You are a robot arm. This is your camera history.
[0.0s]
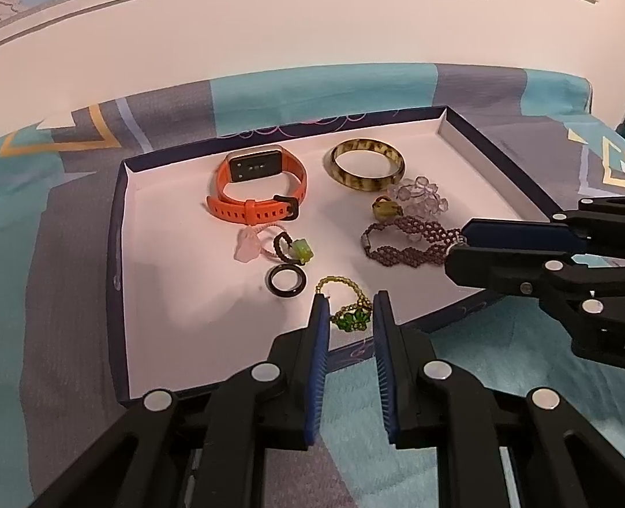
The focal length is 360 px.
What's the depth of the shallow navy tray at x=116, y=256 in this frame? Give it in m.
0.190

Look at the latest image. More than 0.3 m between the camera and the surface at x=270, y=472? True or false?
false

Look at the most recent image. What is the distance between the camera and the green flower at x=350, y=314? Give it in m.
0.131

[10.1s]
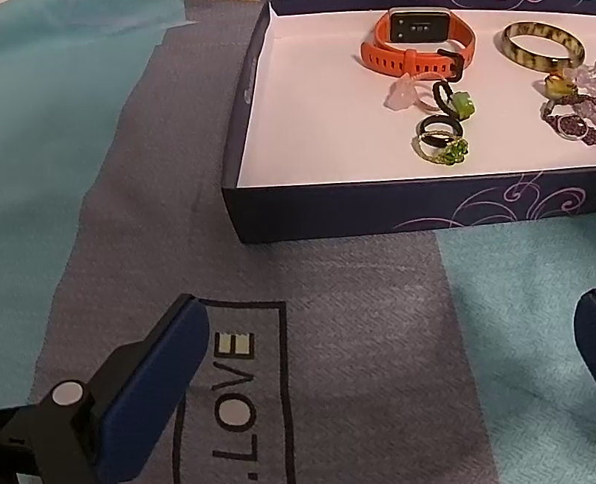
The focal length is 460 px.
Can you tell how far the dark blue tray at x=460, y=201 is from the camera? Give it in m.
0.169

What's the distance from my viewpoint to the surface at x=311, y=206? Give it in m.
0.172

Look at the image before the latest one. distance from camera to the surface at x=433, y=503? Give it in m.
0.130

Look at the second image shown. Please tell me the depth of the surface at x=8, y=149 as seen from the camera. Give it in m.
0.256

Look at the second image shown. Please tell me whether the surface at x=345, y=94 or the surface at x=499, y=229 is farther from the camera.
surface at x=345, y=94

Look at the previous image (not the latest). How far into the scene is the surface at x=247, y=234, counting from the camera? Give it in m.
0.226

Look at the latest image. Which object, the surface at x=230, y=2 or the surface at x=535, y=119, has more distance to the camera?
surface at x=230, y=2

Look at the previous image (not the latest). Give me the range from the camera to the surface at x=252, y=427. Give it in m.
0.067

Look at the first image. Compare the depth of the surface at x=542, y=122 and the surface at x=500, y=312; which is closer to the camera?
surface at x=500, y=312

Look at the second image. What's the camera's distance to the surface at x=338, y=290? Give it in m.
0.174

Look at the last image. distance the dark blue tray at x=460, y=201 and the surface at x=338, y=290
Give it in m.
0.059

